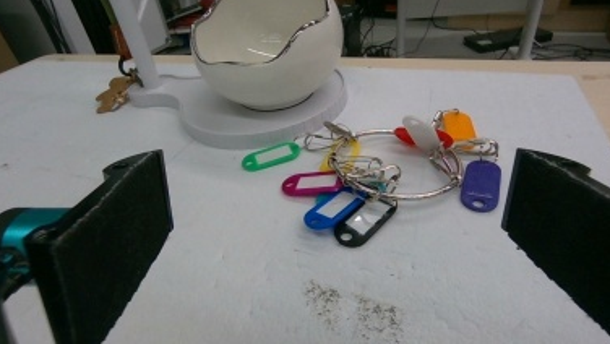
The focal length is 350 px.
[INFO] object width the blue tag at column 481, row 185 (metres): 0.021
[INFO] depth at the bowl (metres): 0.357
[INFO] the blue tag at column 481, row 185 camera range (metres): 0.221
